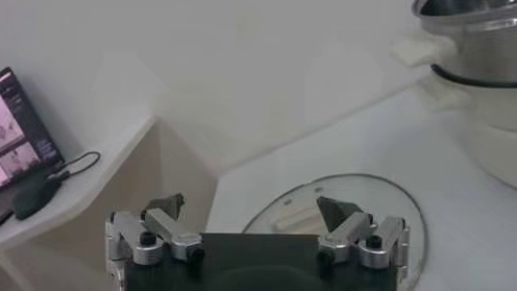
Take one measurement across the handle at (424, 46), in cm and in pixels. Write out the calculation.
Physical span ≈ 6.5 cm
Edges: (392, 52), (454, 42)
Apparent span = √((454 − 392)² + (52 − 42)²) = 63 px
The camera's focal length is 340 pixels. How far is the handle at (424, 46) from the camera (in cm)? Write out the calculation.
Depth = focal length × physical span / apparent span = 340 × 6.5 / 63 = 35.1 cm
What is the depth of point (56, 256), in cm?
98.7
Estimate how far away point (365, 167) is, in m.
0.564
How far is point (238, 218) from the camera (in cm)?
63.1
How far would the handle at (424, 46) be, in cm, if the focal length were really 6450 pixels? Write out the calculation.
Depth = focal length × physical span / apparent span = 6450 × 6.5 / 63 = 665.5 cm
